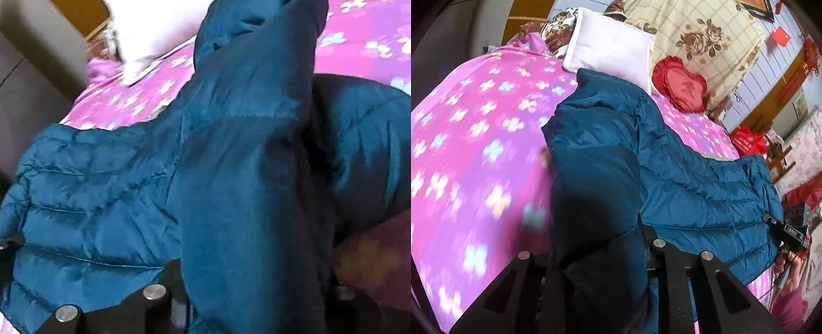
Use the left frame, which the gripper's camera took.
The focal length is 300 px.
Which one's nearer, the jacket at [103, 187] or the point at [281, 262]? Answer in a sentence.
In the depth comparison of the jacket at [103, 187] and the point at [281, 262], the closer one is the point at [281, 262].
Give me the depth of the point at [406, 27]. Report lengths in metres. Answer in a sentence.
The range from the camera to the point at [406, 27] is 0.281 metres.
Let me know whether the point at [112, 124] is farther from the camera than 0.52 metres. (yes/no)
Yes.
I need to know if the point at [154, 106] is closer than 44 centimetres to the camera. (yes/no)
No.
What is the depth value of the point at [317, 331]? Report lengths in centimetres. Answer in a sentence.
The distance between the lens and the point at [317, 331] is 5.8 centimetres.
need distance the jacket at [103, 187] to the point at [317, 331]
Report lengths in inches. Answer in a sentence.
distance from the jacket at [103, 187] to the point at [317, 331] is roughly 8.4 inches
